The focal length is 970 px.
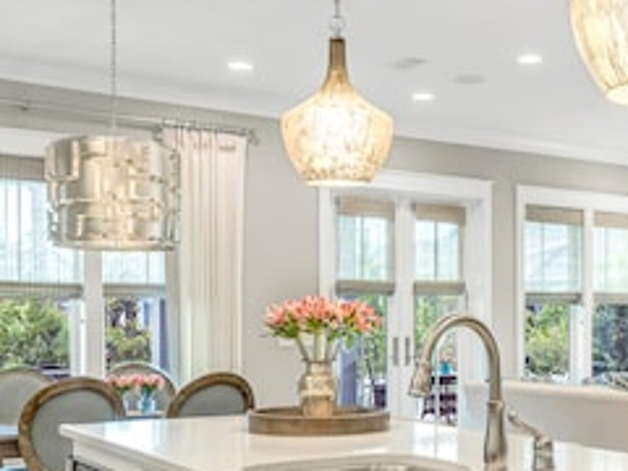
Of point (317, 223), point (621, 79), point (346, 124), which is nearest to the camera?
point (621, 79)

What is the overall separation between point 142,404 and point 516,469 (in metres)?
3.11

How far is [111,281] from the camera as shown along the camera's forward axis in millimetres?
6749

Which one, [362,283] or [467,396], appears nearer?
[467,396]

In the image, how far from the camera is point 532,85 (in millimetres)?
6791

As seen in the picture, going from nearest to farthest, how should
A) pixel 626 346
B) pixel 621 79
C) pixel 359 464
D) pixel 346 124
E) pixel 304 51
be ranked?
1. pixel 621 79
2. pixel 359 464
3. pixel 346 124
4. pixel 304 51
5. pixel 626 346

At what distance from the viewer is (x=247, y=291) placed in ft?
23.3

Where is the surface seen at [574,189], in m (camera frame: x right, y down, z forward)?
(2.40, -0.43, 8.81)

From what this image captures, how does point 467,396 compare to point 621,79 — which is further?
point 467,396

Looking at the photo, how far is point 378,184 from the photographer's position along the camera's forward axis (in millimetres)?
7846

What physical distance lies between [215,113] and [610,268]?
408 centimetres

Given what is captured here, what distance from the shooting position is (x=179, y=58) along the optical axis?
6.41 m

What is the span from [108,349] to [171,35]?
2.14 m

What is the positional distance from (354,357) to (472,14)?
3.42 metres

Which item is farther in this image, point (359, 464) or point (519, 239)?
point (519, 239)

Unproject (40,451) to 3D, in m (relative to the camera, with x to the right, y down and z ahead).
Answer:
(-1.08, 0.87, 4.01)

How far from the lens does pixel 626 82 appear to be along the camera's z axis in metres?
2.03

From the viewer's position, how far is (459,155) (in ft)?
27.1

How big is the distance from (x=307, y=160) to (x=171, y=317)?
3951 millimetres

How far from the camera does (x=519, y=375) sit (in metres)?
8.35

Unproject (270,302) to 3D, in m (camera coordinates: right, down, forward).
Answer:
(-0.30, 0.50, 7.22)

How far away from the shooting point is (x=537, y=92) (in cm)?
700

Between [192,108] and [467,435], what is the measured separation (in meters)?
4.78
